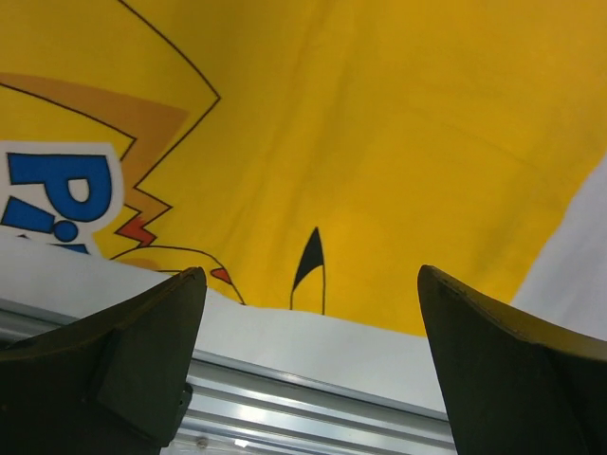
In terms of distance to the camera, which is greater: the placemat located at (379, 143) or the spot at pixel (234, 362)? spot at pixel (234, 362)
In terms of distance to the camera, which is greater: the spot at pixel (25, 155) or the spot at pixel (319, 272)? spot at pixel (319, 272)
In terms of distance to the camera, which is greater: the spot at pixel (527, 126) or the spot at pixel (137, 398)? spot at pixel (527, 126)
